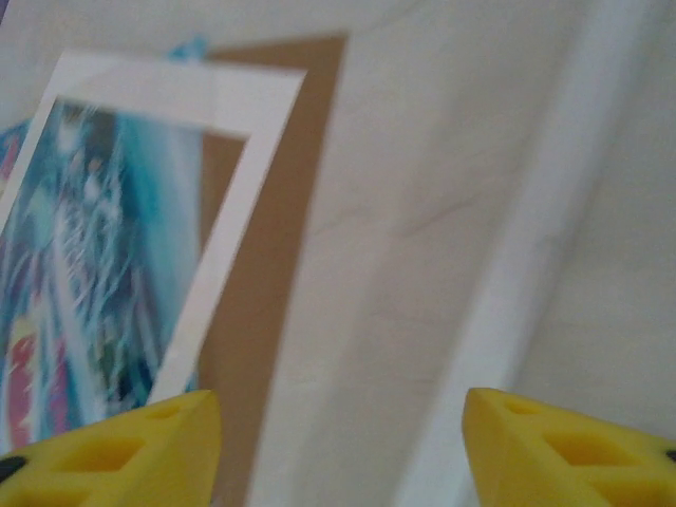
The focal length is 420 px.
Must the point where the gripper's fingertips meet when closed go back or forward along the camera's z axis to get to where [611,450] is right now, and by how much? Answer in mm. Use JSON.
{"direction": "back", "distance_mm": 26}

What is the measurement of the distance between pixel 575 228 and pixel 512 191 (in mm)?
33

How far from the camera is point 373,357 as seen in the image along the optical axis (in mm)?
216

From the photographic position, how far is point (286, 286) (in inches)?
9.69

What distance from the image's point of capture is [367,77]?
251 mm

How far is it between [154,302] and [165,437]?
0.791 feet

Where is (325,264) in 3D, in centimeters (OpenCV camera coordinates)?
(-0.4, 0.5, 23.8)

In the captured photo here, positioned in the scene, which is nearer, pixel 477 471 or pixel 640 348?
pixel 477 471

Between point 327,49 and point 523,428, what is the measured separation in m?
0.259

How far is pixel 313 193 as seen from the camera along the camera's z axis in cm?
25.1

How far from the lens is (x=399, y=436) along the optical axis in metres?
0.202

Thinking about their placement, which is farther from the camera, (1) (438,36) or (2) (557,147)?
(1) (438,36)

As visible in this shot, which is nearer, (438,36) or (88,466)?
(88,466)

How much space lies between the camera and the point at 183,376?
0.266m

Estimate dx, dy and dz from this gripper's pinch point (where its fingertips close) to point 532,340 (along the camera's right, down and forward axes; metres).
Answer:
(0.088, 0.003, 0.093)

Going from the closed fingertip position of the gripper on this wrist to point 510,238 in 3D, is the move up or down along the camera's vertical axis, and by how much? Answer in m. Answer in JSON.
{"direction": "up", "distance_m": 0.043}

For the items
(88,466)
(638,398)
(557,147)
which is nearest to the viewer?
(88,466)

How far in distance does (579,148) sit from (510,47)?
0.221ft

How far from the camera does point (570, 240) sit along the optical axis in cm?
18.7

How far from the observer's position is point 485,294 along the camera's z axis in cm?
19.8

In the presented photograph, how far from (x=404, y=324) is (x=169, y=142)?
22.8 centimetres

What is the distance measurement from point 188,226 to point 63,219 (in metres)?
0.146

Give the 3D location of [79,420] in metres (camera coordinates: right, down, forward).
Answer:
(-0.184, 0.120, 0.298)

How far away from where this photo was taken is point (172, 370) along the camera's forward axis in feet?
0.890

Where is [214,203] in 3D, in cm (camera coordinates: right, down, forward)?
(-8.1, -3.5, 28.4)

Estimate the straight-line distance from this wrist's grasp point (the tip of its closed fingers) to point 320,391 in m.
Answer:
0.138

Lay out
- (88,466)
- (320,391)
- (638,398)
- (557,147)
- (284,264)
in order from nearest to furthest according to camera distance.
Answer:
(88,466) < (638,398) < (557,147) < (320,391) < (284,264)
